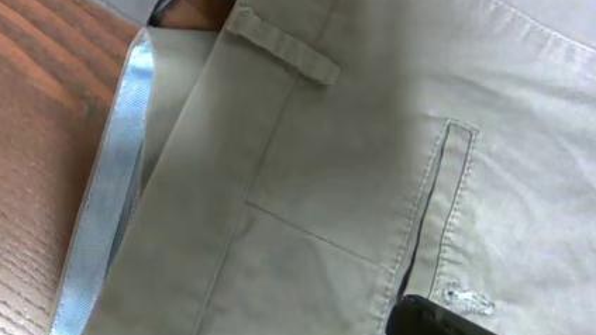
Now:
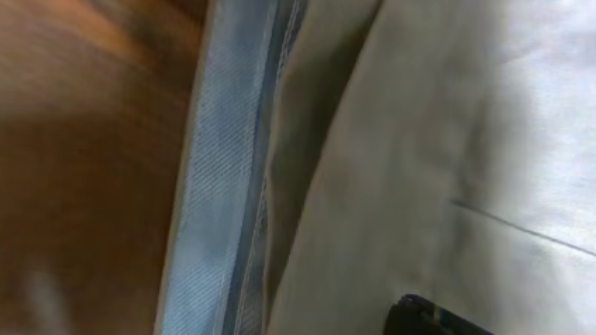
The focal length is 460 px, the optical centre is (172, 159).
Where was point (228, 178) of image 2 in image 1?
[122, 183]
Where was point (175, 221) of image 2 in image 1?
[85, 206]
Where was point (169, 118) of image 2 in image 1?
[89, 143]
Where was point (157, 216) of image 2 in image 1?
[74, 201]
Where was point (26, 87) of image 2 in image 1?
[7, 116]
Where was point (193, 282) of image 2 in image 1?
[92, 247]
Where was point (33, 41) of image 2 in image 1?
[16, 91]
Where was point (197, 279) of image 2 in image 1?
[95, 245]
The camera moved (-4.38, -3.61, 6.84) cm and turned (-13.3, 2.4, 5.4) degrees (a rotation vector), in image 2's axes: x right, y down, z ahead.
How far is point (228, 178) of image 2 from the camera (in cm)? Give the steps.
Match in image 1: (122, 183)
Lens distortion: small
Corrected for the turn = (122, 183) rotated by (13.3, -2.4, -5.4) degrees = (99, 81)
Parallax in x = 99 - 228 = -129 px
Pixels from centre = 99 - 172 = -73 px
Depth = (focal length * move right - pixels from centre * move ahead) / parallax = (460 * (-4.38) - (-73) * 6.84) / (-129) = (-2014.8 - (-499.32)) / (-129) = -1515.48 / (-129) = 11.7 cm
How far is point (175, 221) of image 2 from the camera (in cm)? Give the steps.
Match in image 1: (85, 206)
Lens distortion: small
Corrected for the turn = (85, 206) rotated by (13.3, -2.4, -5.4) degrees = (64, 108)
Parallax in y = 108 - 221 = -113 px
Pixels from centre = 108 - 159 = -51 px
Depth = (focal length * move down - pixels from centre * move ahead) / parallax = (460 * (-3.61) - (-51) * 6.84) / (-113) = (-1660.6 - (-348.84)) / (-113) = -1311.76 / (-113) = 11.6 cm
